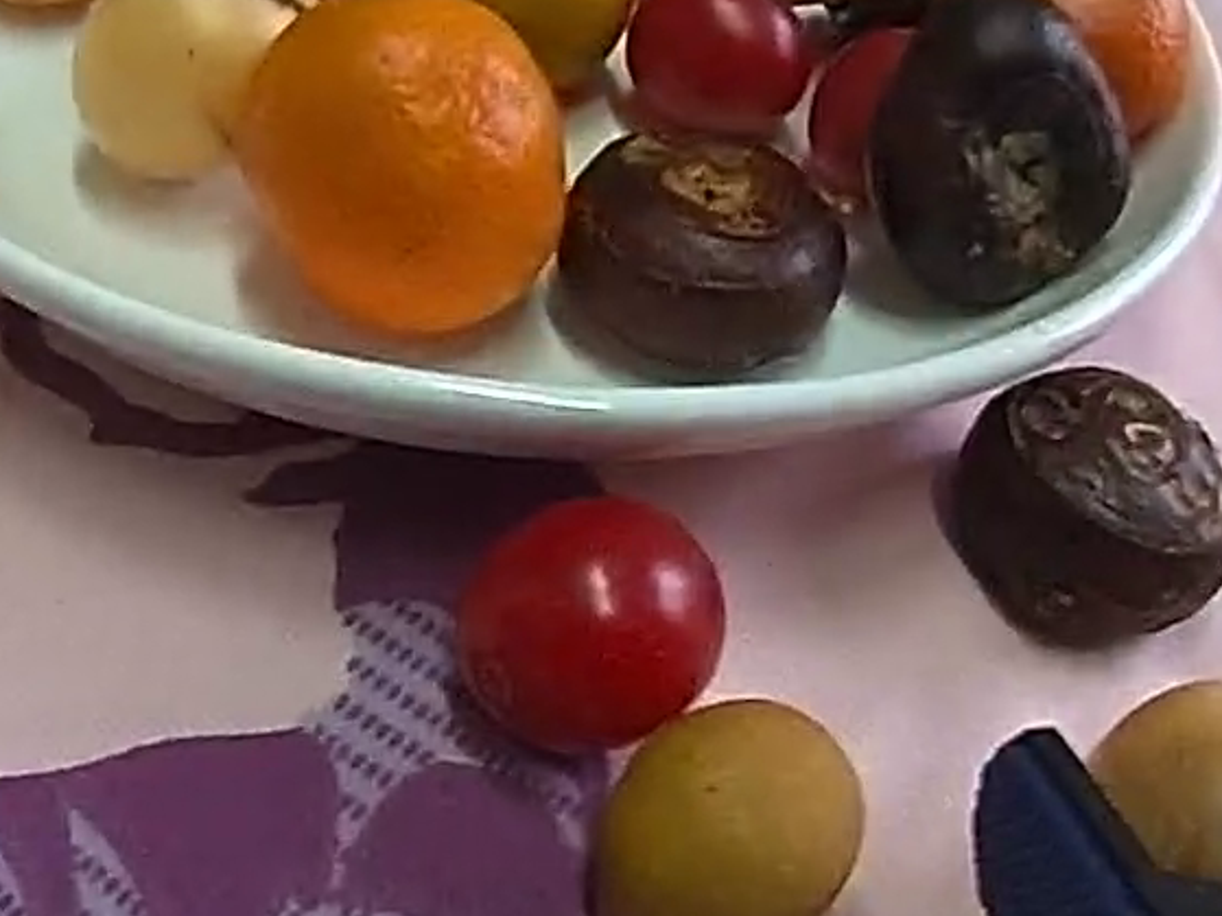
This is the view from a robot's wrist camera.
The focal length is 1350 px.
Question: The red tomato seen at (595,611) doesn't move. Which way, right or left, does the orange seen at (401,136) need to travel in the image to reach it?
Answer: Right

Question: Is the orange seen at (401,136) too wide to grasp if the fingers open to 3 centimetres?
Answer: Yes

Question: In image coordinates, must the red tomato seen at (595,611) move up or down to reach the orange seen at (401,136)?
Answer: Up

